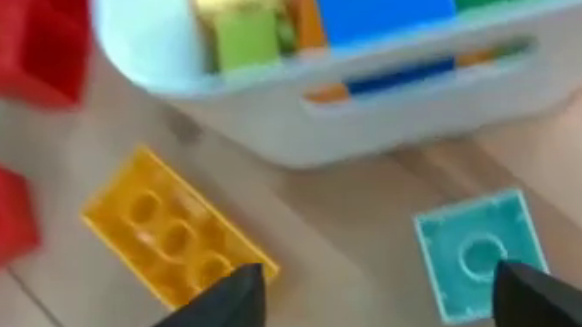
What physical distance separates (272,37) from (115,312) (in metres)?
0.11

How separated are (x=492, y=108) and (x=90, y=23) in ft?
0.55

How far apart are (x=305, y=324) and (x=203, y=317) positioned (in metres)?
0.11

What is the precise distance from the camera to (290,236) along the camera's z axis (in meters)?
0.19

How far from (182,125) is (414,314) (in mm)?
109

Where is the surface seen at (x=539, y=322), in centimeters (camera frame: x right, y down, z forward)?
(3.9, 2.5, 8.3)

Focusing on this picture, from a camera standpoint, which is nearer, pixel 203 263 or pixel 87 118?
pixel 203 263

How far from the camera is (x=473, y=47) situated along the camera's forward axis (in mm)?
116

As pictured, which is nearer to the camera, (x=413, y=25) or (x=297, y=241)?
(x=413, y=25)

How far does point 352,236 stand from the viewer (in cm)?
18.7

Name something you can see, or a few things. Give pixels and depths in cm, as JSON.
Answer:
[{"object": "small teal tile", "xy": [478, 255], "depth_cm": 15.8}]

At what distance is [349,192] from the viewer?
193mm

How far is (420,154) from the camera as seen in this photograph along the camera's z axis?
0.19 meters

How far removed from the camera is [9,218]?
205 millimetres

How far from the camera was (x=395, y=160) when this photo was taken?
7.56 inches

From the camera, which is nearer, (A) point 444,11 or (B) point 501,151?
(A) point 444,11

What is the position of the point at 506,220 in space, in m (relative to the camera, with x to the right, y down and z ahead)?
(0.063, 0.017, 0.159)

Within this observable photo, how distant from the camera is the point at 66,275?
0.21 m
